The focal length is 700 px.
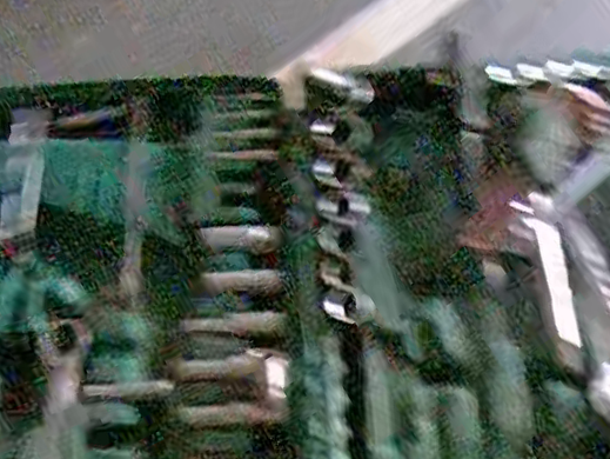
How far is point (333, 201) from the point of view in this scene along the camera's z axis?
22.05 inches

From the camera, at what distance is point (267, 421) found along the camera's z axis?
49.9cm

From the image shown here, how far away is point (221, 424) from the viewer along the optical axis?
503mm

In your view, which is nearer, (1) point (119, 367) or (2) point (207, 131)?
(1) point (119, 367)

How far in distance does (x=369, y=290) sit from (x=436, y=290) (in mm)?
52

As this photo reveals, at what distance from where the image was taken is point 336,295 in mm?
526

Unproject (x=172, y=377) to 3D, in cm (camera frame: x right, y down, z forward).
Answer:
(-9.9, 11.0, 52.0)

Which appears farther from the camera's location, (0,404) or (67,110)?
(67,110)

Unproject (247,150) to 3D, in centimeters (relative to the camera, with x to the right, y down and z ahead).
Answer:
(-4.8, -6.6, 59.3)

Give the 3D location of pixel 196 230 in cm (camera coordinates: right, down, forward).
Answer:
(-8.7, 0.1, 57.0)

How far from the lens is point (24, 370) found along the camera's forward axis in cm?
52.5

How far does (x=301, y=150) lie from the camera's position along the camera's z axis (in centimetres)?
58.4

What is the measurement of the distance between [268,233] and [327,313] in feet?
0.29

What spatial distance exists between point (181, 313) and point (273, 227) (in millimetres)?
99

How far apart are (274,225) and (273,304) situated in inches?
2.67

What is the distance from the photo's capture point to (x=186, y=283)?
553mm

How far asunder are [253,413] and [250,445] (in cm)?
2.2

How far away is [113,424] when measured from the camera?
0.51m

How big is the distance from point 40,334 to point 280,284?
0.615 ft

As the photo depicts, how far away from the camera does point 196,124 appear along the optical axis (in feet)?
1.94

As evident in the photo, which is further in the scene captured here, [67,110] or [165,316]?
[67,110]
